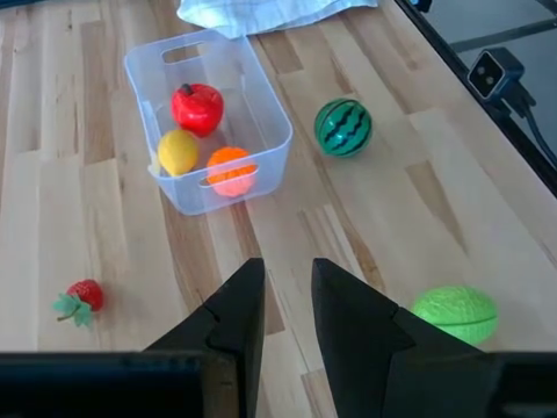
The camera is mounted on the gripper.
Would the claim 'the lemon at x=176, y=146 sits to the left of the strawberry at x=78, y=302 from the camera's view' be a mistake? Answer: yes
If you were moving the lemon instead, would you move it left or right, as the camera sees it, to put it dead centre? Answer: right
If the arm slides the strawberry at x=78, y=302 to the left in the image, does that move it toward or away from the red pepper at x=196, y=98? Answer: away from
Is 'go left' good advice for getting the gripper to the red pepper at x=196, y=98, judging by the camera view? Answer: yes
